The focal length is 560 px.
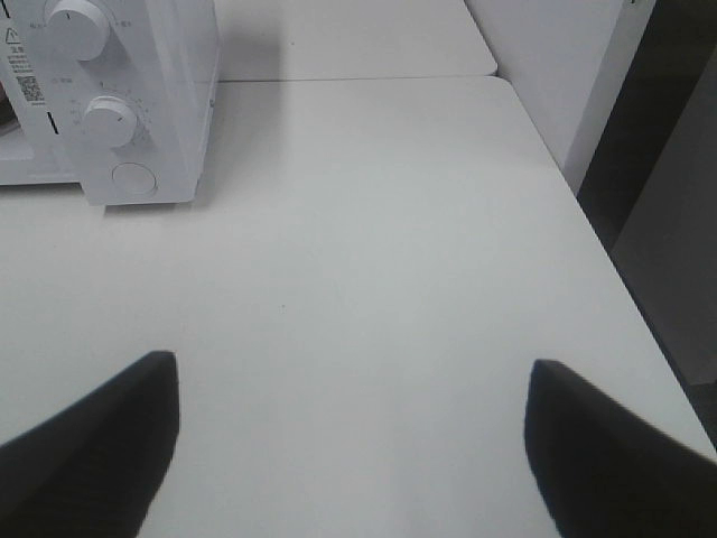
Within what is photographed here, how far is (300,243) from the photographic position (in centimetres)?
49.7

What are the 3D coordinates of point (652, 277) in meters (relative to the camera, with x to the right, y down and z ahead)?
(0.636, 0.064, 1.228)

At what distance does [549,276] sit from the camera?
0.48 meters

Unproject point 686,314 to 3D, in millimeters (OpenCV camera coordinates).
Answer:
(659, 134, 1142)

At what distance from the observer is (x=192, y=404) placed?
1.266ft

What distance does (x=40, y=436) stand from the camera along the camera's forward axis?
0.08m

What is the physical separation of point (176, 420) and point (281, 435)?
270 millimetres

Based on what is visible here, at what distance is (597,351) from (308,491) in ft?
0.77

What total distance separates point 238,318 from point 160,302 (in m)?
0.07

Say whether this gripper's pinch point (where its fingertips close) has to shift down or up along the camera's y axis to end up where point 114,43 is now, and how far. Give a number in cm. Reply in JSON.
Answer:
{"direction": "up", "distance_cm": 17.6}

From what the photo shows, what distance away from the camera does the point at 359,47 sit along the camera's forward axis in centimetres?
75.7

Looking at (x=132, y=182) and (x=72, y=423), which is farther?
(x=132, y=182)

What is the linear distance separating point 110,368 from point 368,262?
0.21 m

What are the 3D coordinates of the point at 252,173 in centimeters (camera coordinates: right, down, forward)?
(-10.7, -7.5, 56.4)

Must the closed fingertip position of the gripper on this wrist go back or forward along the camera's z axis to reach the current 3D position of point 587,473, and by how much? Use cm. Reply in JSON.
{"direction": "back", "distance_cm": 2.5}

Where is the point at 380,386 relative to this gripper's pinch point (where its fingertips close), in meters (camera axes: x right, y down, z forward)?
(0.015, 0.067, 0.277)

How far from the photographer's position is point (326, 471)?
1.163 feet

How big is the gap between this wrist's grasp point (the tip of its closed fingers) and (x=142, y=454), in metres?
0.04

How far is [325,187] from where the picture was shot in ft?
1.81

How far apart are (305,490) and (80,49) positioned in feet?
1.08

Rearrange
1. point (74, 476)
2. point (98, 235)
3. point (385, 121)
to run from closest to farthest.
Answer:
point (74, 476)
point (98, 235)
point (385, 121)

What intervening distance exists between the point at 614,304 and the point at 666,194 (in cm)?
82.7

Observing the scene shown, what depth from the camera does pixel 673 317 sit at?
1.18 meters

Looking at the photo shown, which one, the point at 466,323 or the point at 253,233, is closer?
the point at 466,323

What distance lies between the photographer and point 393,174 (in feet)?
1.87

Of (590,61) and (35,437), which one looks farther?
(590,61)

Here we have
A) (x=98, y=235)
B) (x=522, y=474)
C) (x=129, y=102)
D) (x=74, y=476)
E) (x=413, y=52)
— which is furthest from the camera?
(x=413, y=52)
